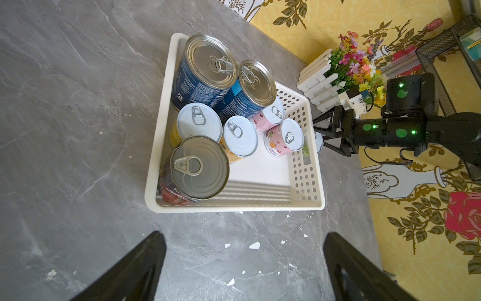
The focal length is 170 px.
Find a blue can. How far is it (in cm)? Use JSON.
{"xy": [206, 76], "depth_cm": 24.1}
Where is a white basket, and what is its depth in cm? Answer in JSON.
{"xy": [269, 183], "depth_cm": 39.7}
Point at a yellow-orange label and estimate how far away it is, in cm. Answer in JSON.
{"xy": [234, 157], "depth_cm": 30.5}
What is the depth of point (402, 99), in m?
0.317
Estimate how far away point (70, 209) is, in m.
0.210
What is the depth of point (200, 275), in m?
0.270
